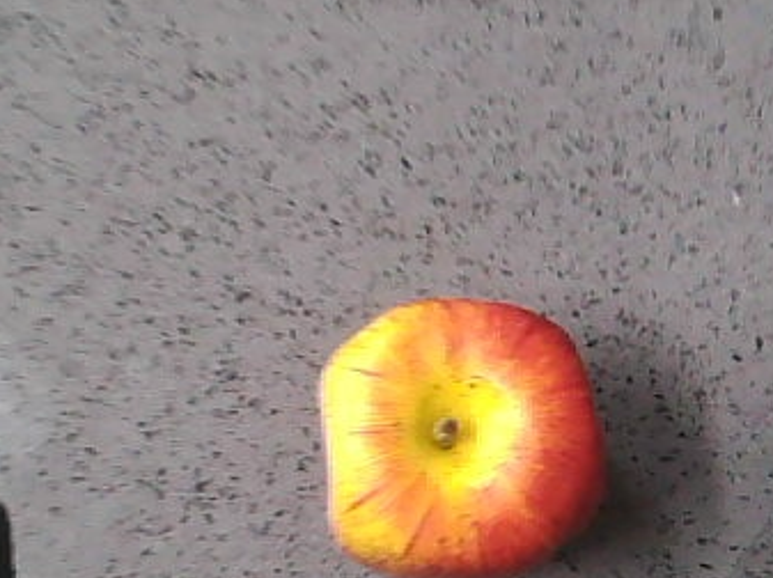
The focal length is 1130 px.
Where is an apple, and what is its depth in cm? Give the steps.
Position in the image: (462, 430)
Edges: (326, 450), (599, 430)
Size in the image = sqrt((599 - 326)**2 + (450 - 430)**2) = 274 px
Physical size ~ 5.9 cm
Depth = focal length * physical size / size in the image = 1130 * 5.9 / 274 = 24.3 cm
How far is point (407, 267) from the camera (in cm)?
32.2
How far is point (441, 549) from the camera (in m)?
0.241
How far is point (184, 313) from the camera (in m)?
0.321
